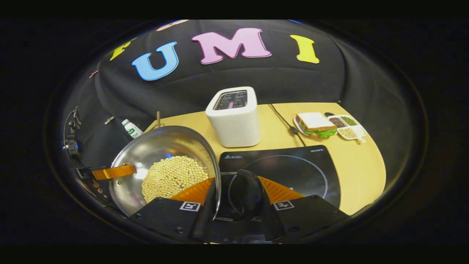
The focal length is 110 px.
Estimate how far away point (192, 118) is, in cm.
53.3
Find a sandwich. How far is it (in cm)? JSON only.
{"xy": [315, 124], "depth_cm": 25.6}
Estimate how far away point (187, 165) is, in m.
0.199
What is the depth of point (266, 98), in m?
0.552
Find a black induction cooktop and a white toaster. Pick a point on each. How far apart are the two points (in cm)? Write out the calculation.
Black induction cooktop: pixel (293, 168), depth ≈ 19.7 cm
White toaster: pixel (234, 117), depth ≈ 22.9 cm
Difference in the image plane ≈ 17.0 cm
Depth difference = 22.9 - 19.7 = 3.2 cm
Distance = sqrt(difference in the image plane^2 + depth difference^2) = sqrt(17.0^2 + 3.2^2) = 17.3 cm
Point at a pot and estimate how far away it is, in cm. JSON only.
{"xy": [165, 150], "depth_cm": 21.7}
